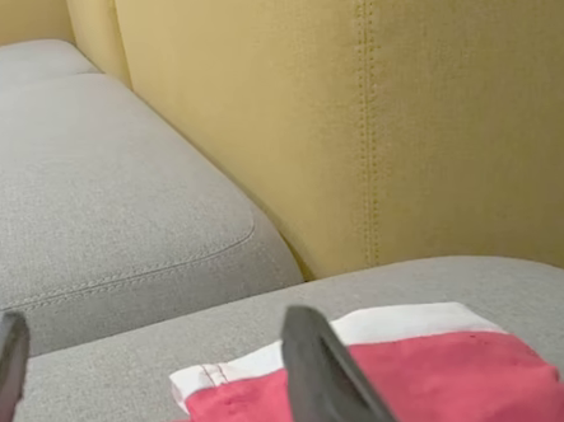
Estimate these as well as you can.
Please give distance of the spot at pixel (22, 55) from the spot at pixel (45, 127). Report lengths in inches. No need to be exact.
roughly 50 in
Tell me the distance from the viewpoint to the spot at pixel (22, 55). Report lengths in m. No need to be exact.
Roughly 2.00 m.
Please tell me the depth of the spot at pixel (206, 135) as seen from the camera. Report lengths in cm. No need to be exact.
It's about 83 cm away.
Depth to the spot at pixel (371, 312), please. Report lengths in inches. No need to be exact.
10 in or so.
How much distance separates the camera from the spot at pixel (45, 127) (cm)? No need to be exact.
Roughly 90 cm.
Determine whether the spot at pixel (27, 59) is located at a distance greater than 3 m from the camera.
No
